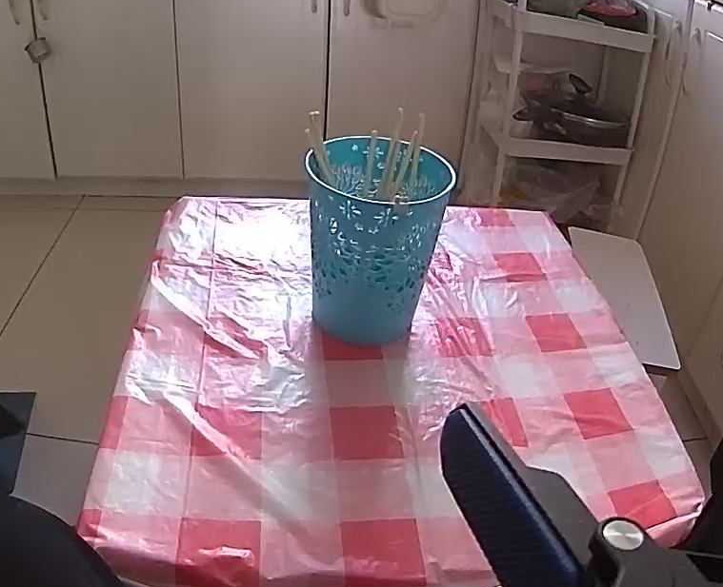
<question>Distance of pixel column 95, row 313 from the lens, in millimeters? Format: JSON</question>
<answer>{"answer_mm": 1154}</answer>
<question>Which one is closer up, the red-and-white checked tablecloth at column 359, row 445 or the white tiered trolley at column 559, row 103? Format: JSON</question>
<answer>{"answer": "red-and-white checked tablecloth"}</answer>
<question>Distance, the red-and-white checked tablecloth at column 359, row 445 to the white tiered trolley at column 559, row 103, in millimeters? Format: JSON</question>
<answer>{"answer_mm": 1091}</answer>
